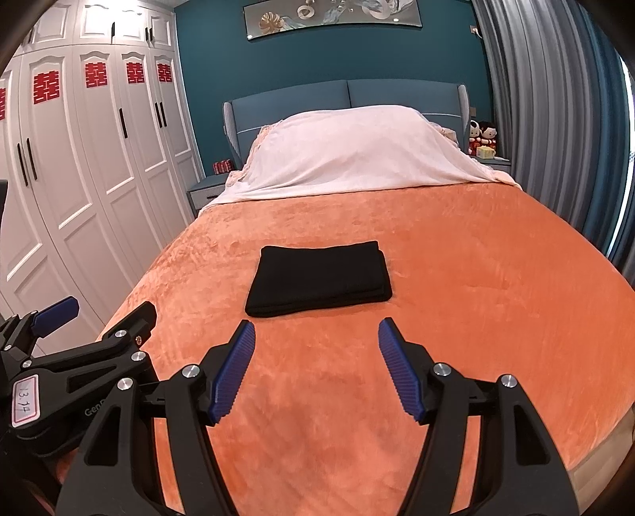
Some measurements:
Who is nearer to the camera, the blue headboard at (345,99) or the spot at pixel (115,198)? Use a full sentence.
For the blue headboard at (345,99) versus the spot at pixel (115,198), closer to the camera is the spot at pixel (115,198).
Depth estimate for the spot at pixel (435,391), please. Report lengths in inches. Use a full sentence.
The camera sees the spot at pixel (435,391) at a depth of 3.0 inches.
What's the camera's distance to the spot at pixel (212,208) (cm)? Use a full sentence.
The spot at pixel (212,208) has a depth from the camera of 116.4 centimeters.
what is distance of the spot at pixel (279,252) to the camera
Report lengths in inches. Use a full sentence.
The depth of the spot at pixel (279,252) is 24.9 inches.
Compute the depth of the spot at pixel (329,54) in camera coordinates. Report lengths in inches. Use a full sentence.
The spot at pixel (329,54) lies at roughly 54.6 inches from the camera.
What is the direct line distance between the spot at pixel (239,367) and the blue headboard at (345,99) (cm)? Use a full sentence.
distance from the spot at pixel (239,367) to the blue headboard at (345,99) is roughly 186.1 centimeters
